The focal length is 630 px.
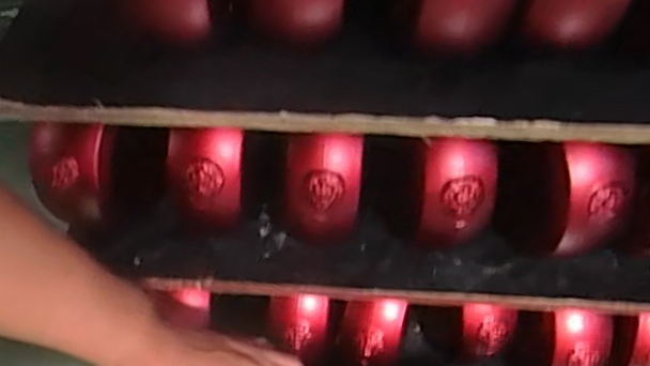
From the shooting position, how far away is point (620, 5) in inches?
13.56

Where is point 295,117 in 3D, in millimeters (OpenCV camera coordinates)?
(-17, -38, 362)

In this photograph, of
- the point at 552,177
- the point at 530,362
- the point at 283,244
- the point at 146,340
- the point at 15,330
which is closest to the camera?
the point at 15,330

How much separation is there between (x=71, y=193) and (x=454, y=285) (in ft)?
0.966

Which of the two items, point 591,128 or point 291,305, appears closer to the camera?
point 591,128

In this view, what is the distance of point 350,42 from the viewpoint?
38.4cm

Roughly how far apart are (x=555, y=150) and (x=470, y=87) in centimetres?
8.5

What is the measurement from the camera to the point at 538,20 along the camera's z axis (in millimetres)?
357

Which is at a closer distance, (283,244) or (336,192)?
(336,192)

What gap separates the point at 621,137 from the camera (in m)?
0.369

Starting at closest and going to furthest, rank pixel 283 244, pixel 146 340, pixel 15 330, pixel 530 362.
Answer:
pixel 15 330, pixel 146 340, pixel 283 244, pixel 530 362

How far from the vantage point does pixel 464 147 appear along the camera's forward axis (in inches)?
17.22

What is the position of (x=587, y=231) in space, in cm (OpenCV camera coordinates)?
(18.3, 3.4, 43.7)

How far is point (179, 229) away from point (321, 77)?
0.193 meters

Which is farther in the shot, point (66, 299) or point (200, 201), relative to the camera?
point (200, 201)

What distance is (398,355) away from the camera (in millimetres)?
643

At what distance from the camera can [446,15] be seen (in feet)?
1.165

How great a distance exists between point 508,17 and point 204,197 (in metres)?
0.229

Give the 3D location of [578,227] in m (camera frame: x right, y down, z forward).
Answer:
(0.178, 0.031, 0.440)

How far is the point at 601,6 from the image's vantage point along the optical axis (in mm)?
344

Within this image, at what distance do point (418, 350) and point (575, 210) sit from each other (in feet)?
0.854

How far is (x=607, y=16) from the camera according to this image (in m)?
0.348

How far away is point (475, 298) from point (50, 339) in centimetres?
30.1
